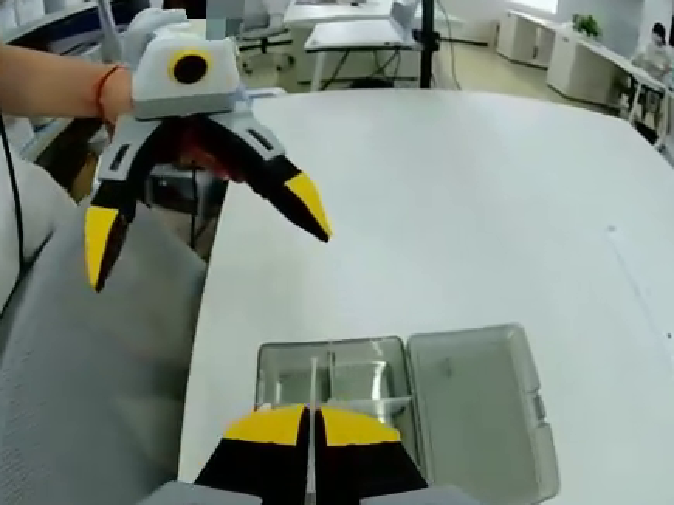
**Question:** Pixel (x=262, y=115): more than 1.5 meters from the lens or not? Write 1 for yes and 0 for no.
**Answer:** 0

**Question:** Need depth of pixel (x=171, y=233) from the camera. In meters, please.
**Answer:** 0.330 meters

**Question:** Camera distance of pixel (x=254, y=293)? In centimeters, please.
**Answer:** 34.0 centimeters

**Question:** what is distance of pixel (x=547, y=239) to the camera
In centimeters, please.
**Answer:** 37.7 centimeters

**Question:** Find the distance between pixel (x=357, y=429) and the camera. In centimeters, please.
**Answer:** 8.9 centimeters

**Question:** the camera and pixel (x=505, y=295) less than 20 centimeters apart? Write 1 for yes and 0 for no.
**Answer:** 0

